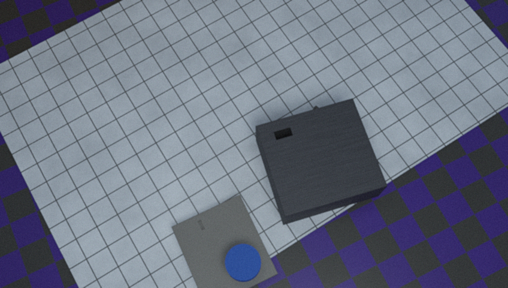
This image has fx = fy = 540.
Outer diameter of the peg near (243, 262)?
3.8 cm
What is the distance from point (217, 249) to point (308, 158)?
14.1 cm
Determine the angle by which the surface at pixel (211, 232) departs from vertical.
90 degrees
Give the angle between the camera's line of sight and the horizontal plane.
71 degrees
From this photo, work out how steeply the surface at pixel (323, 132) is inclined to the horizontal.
0 degrees
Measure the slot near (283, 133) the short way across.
1.0 cm
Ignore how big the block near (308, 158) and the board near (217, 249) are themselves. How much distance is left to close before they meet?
3.0 cm
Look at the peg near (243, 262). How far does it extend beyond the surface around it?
1.7 cm
